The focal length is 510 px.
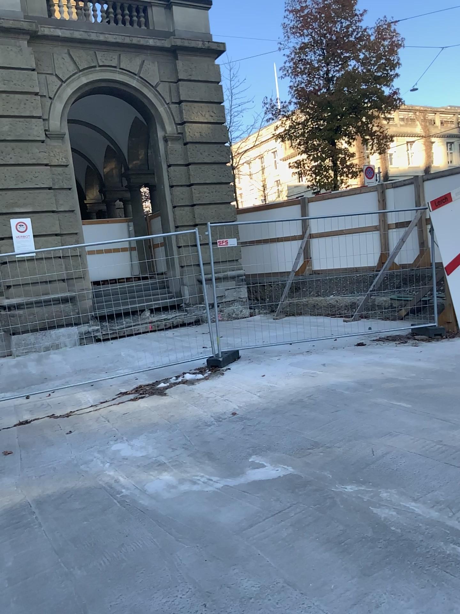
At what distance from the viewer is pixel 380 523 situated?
2.70m

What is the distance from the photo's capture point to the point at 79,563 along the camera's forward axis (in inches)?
107

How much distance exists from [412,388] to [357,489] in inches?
75.1

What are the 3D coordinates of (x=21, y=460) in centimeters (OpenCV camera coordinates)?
(-177, 137, 434)

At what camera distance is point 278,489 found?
3250mm

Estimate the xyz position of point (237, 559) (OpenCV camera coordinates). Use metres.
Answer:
(0.04, 1.30, 2.56)

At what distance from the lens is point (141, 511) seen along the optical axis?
3.23m

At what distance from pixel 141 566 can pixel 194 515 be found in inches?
20.3

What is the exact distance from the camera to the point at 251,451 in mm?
3932

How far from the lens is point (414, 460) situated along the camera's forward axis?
3.35 meters

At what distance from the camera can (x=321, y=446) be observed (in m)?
3.82

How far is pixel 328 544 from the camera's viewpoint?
258 cm

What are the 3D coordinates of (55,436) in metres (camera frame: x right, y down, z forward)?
(-1.65, 1.29, 4.83)

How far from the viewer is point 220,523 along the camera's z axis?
294cm

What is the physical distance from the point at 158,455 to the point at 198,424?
670 mm
